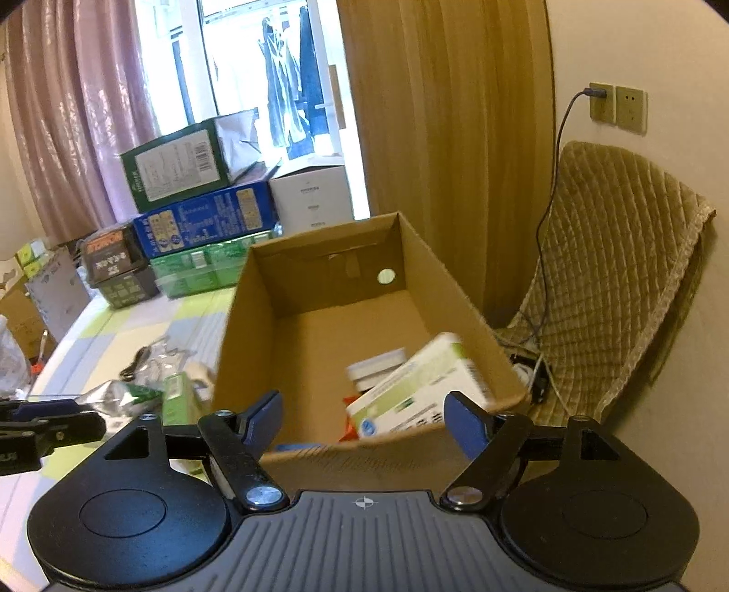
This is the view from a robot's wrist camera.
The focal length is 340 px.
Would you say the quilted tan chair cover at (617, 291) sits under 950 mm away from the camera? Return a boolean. True
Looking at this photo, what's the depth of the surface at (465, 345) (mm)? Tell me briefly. Along the camera's viewing axis, the surface at (465, 345) is 291 mm out.
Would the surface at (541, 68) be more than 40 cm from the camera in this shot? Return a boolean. True
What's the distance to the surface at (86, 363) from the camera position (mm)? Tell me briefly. The surface at (86, 363) sits 493 mm from the camera.
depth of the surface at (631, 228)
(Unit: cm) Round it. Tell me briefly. Measured from the camera, the surface at (631, 228) is 47 cm away.
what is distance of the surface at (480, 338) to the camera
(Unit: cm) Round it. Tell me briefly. The surface at (480, 338) lies at roughly 25 cm from the camera.
